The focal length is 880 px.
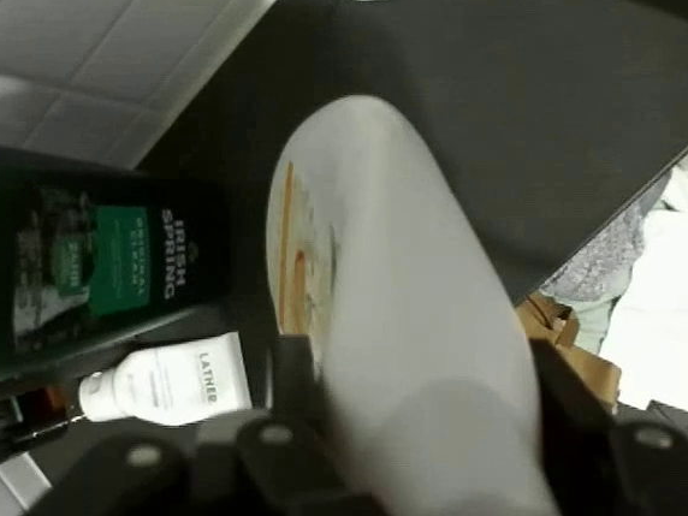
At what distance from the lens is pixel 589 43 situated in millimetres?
437

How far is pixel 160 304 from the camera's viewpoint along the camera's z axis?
0.42 m

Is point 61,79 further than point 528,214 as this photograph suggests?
No

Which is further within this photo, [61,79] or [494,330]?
[61,79]

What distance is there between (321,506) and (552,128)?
1.218 ft

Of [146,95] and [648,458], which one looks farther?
[146,95]

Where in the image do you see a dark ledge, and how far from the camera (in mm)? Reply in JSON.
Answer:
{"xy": [557, 76], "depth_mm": 442}

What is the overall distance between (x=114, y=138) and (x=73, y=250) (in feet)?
0.48

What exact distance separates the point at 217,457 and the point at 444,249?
6.2 cm

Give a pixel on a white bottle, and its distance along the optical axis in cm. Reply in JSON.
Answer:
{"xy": [407, 221], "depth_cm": 17.2}

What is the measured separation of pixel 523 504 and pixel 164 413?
16.01 inches

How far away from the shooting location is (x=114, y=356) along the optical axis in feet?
1.67

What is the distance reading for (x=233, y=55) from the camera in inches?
19.35

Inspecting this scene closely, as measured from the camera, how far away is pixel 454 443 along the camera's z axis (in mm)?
129

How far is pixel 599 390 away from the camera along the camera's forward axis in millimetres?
1113

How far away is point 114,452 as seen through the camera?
0.11 metres

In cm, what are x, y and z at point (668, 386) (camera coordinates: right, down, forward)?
(46.6, 18.8, 132.3)

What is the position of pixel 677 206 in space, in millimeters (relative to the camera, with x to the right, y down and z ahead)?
(455, -69, 1270)

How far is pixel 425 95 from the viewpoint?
462 mm
